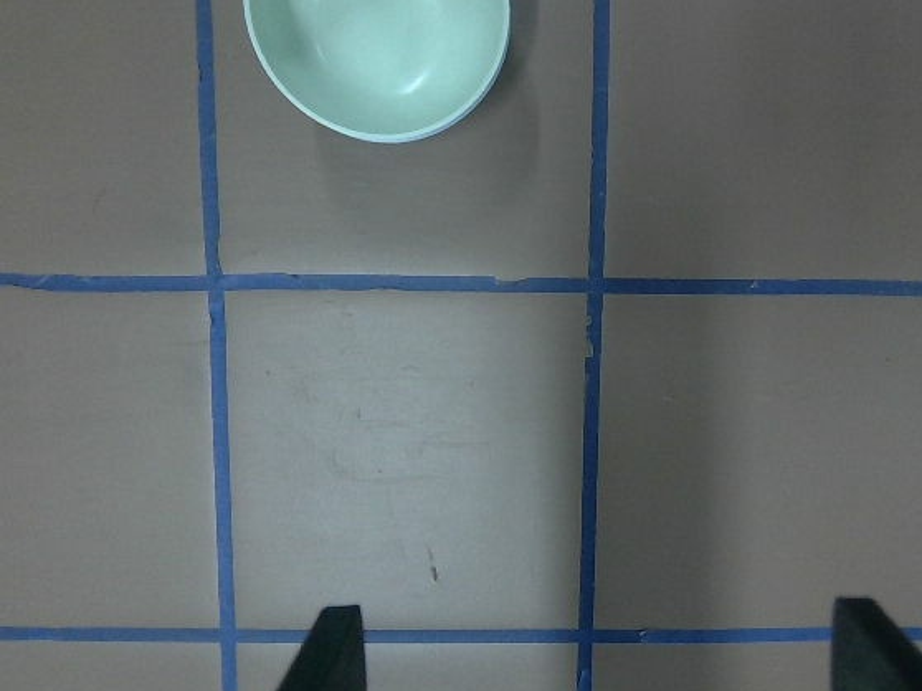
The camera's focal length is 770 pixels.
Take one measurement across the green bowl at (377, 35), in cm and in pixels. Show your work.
Real size ~ 13.6 cm
Edge pixels: (251, 43), (508, 43)
Apparent size = 508 - 251 = 257 px
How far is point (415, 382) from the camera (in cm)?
49.8
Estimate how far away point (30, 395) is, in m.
0.49
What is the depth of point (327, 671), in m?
0.12
